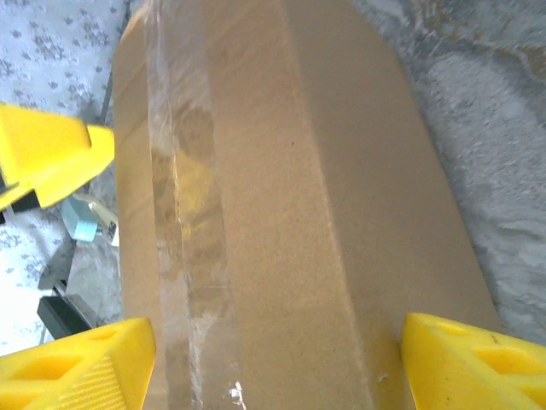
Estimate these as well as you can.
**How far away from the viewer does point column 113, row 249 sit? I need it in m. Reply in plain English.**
Seen from the camera, point column 113, row 249 lies at a depth of 0.525 metres.

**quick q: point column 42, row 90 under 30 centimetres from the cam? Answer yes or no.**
no

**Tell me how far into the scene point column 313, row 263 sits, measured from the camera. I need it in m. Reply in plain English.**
In camera coordinates, point column 313, row 263 has a depth of 0.094 metres.

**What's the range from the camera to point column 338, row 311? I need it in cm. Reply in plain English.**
Seen from the camera, point column 338, row 311 lies at a depth of 8.6 centimetres.

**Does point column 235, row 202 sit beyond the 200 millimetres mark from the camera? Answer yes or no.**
no

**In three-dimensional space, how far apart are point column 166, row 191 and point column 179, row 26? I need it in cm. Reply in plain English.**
The distance separating point column 166, row 191 and point column 179, row 26 is roughly 8.3 centimetres.

